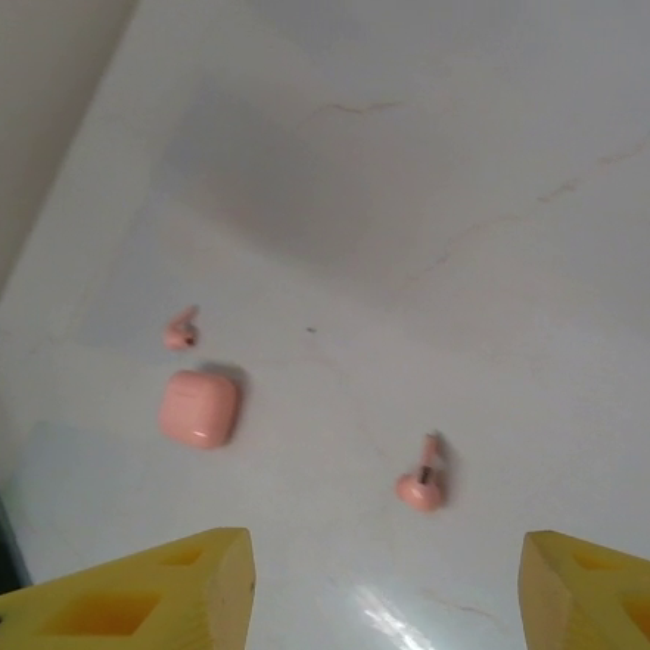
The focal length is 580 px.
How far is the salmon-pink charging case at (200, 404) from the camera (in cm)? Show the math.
Physical size ≈ 4.3 cm
Opposite edges: (190, 445), (208, 374)
Apparent size = √((208 − 190)² + (445 − 374)²) = 73 px
Distance = focal length × physical size ÷ apparent size = 580 × 4.3 ÷ 73 = 34.2 cm
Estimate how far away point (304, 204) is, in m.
0.356
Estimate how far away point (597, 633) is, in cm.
6.2
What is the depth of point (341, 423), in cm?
29.2
